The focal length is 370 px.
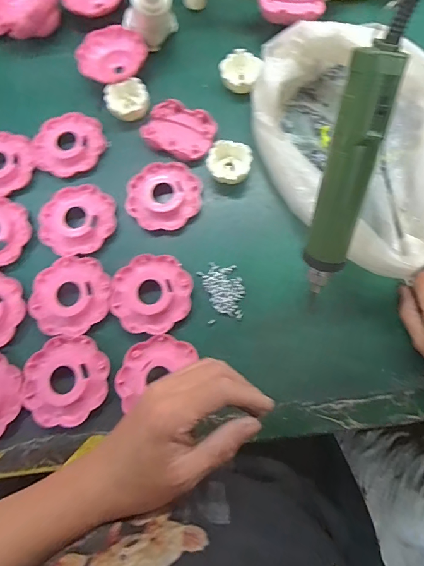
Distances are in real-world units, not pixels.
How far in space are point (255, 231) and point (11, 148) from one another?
32.2 cm

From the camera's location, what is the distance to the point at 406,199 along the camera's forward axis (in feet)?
1.208

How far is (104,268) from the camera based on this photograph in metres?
0.415

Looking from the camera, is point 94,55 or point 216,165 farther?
point 94,55

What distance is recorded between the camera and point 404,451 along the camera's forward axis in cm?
73.0

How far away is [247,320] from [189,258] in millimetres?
94

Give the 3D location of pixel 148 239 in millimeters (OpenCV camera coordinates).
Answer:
(-73, -52, 424)

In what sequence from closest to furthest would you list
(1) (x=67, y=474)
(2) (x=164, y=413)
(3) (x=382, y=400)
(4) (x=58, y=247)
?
(2) (x=164, y=413)
(1) (x=67, y=474)
(3) (x=382, y=400)
(4) (x=58, y=247)

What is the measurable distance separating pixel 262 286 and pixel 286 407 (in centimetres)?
12.6

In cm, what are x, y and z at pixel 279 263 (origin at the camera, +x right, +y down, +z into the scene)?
(7.7, -2.4, 40.8)

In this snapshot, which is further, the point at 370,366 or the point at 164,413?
the point at 370,366

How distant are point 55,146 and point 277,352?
0.364 metres

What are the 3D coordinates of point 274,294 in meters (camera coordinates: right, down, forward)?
(0.069, 0.010, 0.403)

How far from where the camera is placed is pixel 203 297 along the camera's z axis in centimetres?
40.4

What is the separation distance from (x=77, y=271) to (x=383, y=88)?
34.2cm

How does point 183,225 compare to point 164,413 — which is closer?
point 164,413

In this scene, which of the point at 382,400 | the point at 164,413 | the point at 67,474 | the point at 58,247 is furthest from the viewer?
the point at 58,247

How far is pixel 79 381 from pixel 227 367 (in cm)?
17.5

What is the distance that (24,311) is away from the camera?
1.351ft

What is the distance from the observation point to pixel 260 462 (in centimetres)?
39.8

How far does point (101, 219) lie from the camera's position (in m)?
0.427

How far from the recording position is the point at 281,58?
39.0cm

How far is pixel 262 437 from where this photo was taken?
14.91 inches
